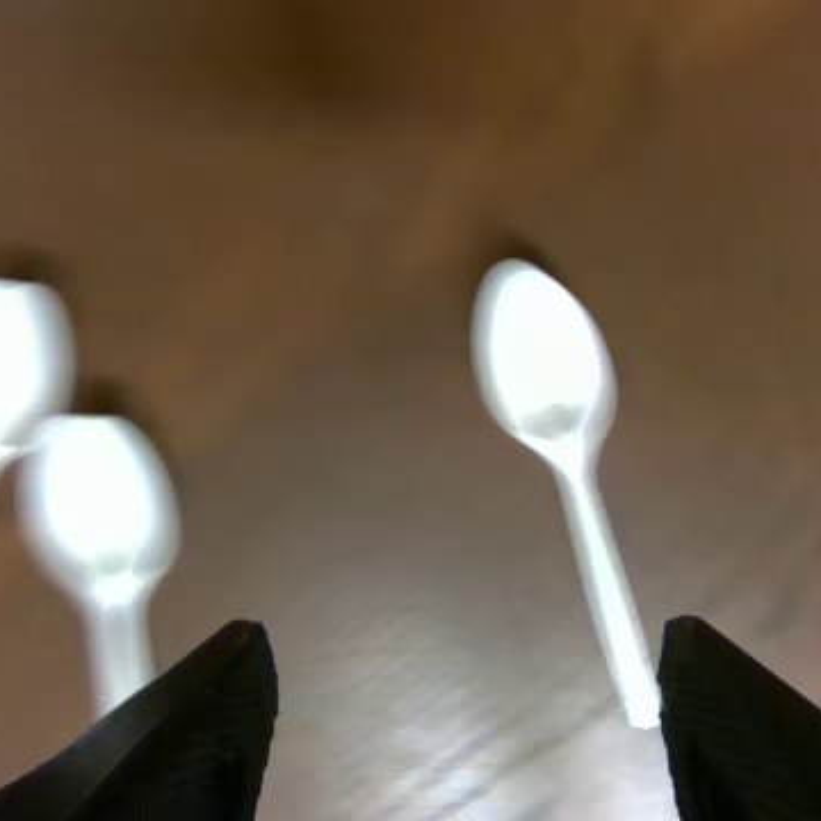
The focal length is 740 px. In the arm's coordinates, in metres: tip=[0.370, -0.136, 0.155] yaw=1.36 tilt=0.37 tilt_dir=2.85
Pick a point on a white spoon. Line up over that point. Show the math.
White spoon: pixel (99, 505)
Spot straight below the gripper: (442, 482)
Offset right in the image ~ -0.118 m
Offset up in the image ~ -0.008 m
Image right, in the arm's axes = (cos(yaw), sin(yaw)) = (cos(1.36), sin(1.36)) = (0.209, 0.978)
Image up, in the arm's axes = (-sin(yaw), cos(yaw)) = (-0.978, 0.209)
Move = offset right * image right + offset up * image up = -0.118 * (0.209, 0.978) + (-0.008) * (-0.978, 0.209) = (-0.017, -0.117) m
New position = tip + move = (0.370, -0.136) + (-0.017, -0.117) = (0.353, -0.253) m
Length of the move = sqrt((-0.017)**2 + (-0.117)**2) = 0.118 m
Lined up already (within 0.02 m)? 0.118 >= 0.02, so no
